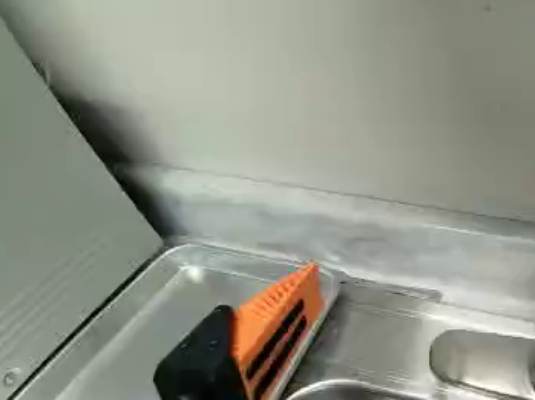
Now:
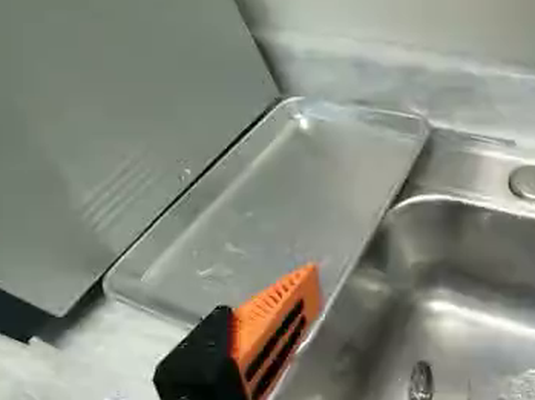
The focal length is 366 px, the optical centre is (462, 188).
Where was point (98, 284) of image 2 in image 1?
out of view
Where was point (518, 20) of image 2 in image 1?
[431, 171]
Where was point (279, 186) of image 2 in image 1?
[141, 373]
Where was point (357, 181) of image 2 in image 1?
hidden
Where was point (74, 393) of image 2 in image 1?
out of view
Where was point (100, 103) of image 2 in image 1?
out of view
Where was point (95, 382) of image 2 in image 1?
out of view
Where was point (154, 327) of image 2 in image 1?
out of view
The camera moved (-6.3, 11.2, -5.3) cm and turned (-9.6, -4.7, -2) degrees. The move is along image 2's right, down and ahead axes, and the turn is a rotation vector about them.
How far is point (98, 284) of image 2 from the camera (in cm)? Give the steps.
In image 1: out of view, so can't triangulate
Depth by eye ≈ 37.6 cm
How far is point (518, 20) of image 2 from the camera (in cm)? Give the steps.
In image 1: (431, 171)
Lens distortion: small
Without the rotation = (431, 171) rotated by (9.6, 4.7, 2) degrees = (463, 108)
Shift in y = 108 − 20 = 88 px
Pixels from centre = 108 − 188 = -80 px
Depth = (focal length × move down − pixels from centre × move ahead) / shift = (366 × 11.2 − (-80) × (-5.3)) / 88 = (4099.2 − 424) / 88 = 3675.2 / 88 = 41.8 cm
